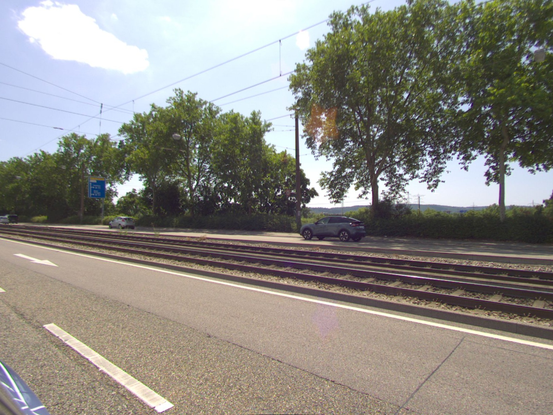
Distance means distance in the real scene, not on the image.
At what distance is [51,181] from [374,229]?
64275mm

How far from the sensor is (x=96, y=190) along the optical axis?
58397mm

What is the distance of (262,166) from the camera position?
3826 cm

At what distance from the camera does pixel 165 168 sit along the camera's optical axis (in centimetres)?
4385

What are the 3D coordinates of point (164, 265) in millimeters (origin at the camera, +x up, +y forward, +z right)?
(-1576, 9745, -3136)

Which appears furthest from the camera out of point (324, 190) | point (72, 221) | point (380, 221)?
point (72, 221)

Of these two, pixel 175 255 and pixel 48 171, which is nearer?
pixel 175 255

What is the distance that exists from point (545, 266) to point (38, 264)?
49.4 ft

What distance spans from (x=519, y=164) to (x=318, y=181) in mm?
15812

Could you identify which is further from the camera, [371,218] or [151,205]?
[151,205]

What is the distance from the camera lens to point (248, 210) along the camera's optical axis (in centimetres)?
4578

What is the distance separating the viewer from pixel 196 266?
1070 cm

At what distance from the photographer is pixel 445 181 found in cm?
2575

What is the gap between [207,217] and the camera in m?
42.2

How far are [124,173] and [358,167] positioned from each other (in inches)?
1388

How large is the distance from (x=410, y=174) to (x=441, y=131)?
3779 mm

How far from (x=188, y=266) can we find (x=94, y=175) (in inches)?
2623

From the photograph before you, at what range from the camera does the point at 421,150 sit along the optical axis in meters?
24.3

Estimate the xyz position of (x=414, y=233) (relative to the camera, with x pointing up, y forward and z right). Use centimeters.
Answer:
(-186, 2464, 998)

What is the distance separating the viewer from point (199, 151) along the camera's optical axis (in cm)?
4840

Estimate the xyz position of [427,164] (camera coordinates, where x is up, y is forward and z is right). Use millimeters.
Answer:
(3206, 26178, 11590)

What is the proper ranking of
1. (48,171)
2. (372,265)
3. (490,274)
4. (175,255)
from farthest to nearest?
(48,171)
(175,255)
(372,265)
(490,274)

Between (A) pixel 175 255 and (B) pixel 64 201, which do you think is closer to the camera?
(A) pixel 175 255
